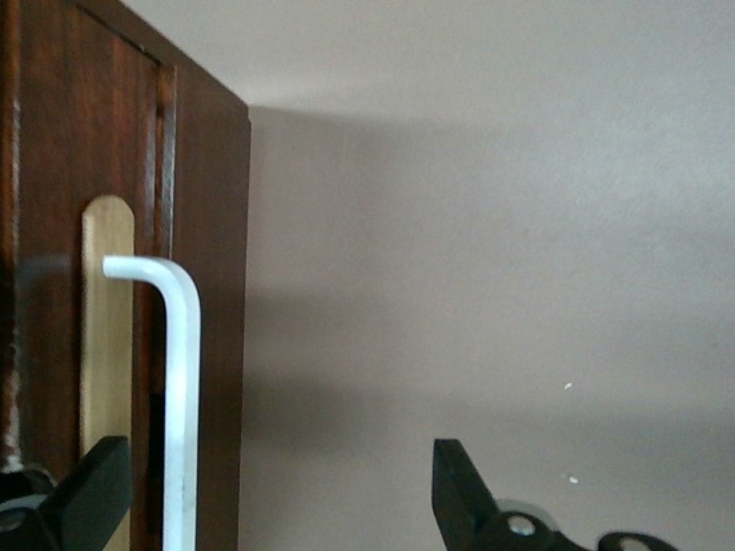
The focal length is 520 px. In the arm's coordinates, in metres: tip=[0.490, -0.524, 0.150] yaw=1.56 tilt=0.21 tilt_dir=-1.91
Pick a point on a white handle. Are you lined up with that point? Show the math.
White handle: pixel (159, 272)
Going straight down, the gripper lands at: (348, 364)
Gap right in the image ≈ -0.041 m
Gap up in the image ≈ 0.063 m
Image right, in the arm's axes = (cos(yaw), sin(yaw)) = (cos(1.56), sin(1.56)) = (0.011, 1.000)
Image up, in the arm's axes = (-sin(yaw), cos(yaw)) = (-1.000, 0.011)
Move = gap right × image right + gap up × image up = -0.041 × (0.011, 1.000) + 0.063 × (-1.000, 0.011) = (-0.063, -0.040) m
Goal = tip + move = (0.490, -0.524) + (-0.063, -0.040) = (0.427, -0.564) m
Length of the move = √((-0.063)² + (-0.040)²) = 0.075 m
Lined up (within 0.02 m)? 0.075 ≥ 0.02, so no
